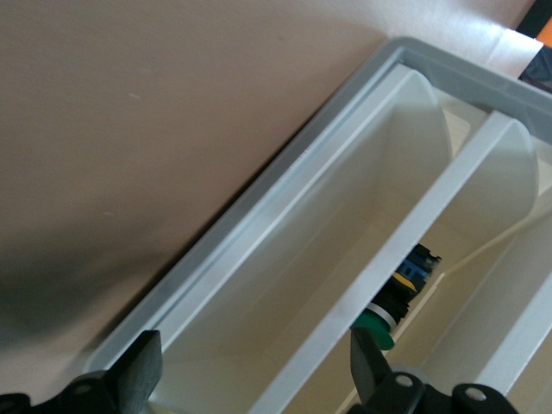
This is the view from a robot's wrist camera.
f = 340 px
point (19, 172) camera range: 0.098 metres
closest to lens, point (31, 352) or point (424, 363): Point (31, 352)
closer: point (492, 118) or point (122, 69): Point (122, 69)
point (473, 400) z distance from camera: 0.093 metres
